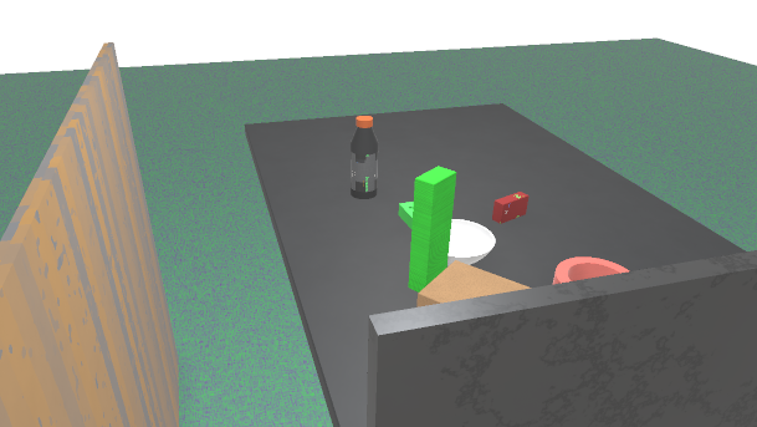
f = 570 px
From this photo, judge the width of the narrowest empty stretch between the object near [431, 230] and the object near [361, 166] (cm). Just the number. 26.3
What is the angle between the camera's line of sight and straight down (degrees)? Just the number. 62
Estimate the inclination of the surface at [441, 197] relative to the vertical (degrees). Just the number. 0
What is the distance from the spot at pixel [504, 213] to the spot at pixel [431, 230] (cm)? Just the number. 27.4
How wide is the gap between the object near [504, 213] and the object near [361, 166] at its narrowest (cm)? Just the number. 22.2
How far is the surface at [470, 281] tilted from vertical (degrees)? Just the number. 90
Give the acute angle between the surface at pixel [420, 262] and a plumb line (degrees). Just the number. 1
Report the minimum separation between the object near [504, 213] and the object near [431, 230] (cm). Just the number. 20.6
